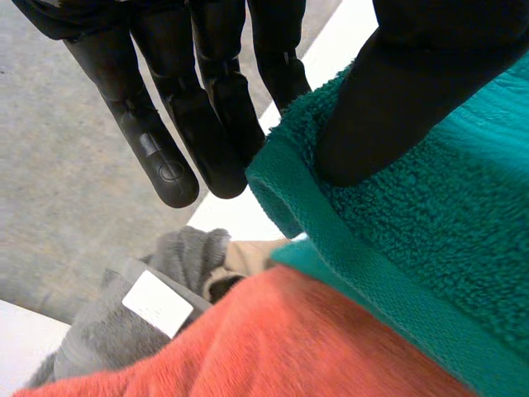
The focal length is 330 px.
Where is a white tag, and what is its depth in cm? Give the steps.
Position in the image: (151, 299)
Endpoints: (133, 286), (183, 323)
Size in pixels = √((183 - 133)² + (323 - 286)²) = 62 px
Physical size ≈ 4.6 cm
Depth = focal length × physical size / size in pixels = 330 × 4.6 / 62 = 24.5 cm
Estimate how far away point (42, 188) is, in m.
0.541
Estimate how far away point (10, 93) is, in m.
0.499
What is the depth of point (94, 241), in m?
0.589
